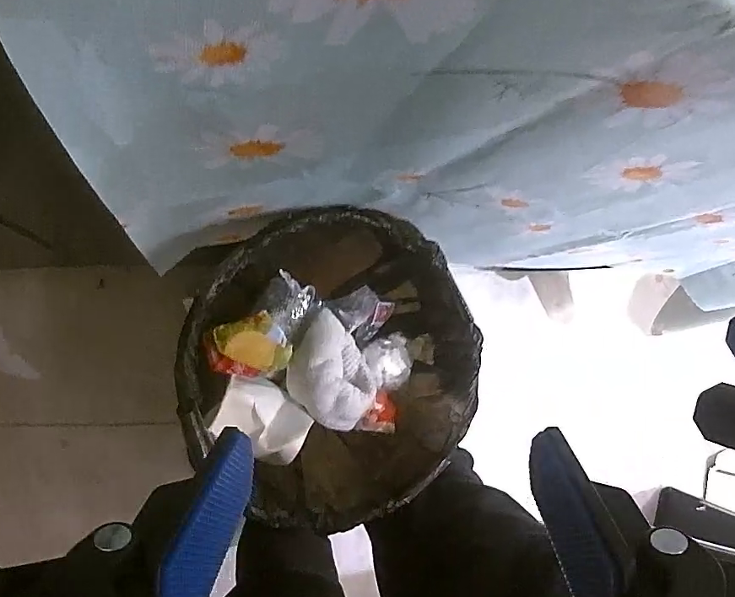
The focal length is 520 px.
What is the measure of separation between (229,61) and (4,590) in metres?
0.132

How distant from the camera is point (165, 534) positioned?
0.078 meters

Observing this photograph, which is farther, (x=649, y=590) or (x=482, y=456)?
(x=482, y=456)

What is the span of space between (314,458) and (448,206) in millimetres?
255

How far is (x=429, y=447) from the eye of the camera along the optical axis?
434 millimetres

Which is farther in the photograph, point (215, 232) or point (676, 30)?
point (215, 232)

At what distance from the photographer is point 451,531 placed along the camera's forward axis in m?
0.406

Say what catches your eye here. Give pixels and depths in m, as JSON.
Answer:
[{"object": "white knitted sock", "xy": [337, 376], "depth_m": 0.431}, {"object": "round black-lined trash bin", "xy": [451, 417], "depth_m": 0.433}, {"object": "yellow-and-red snack wrapper", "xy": [245, 349], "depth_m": 0.415}]

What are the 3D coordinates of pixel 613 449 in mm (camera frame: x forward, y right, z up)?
(1165, 616, -381)

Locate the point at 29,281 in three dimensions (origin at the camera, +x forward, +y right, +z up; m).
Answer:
(0.757, -0.579, 0.031)

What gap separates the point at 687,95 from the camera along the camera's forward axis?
137 millimetres

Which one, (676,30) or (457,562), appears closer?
(676,30)

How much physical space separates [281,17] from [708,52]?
112 mm

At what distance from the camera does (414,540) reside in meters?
0.423

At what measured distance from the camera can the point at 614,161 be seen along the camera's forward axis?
216mm

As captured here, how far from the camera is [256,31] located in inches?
4.47

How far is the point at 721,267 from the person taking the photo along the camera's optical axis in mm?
630

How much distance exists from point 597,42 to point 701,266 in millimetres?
621
